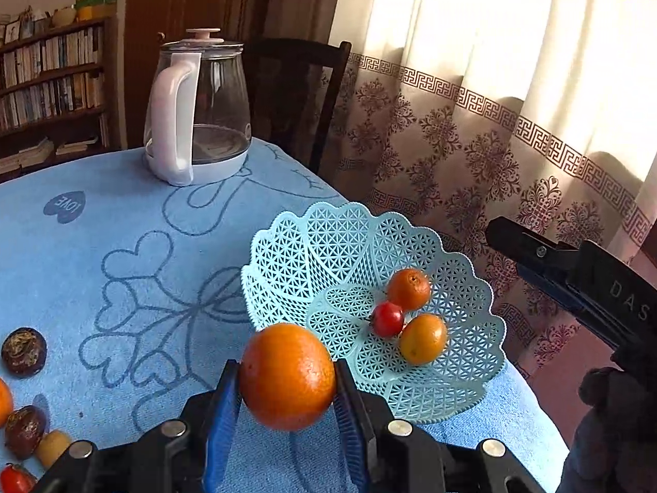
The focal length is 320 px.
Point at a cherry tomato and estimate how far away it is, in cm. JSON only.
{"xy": [387, 318], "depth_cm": 24.8}
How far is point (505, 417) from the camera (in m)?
0.206
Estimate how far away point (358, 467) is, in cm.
7.0
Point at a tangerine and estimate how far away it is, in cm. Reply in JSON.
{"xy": [409, 288], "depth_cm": 26.0}
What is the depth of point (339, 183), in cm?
115.0
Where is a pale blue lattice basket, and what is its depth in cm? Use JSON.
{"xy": [320, 251], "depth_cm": 29.8}
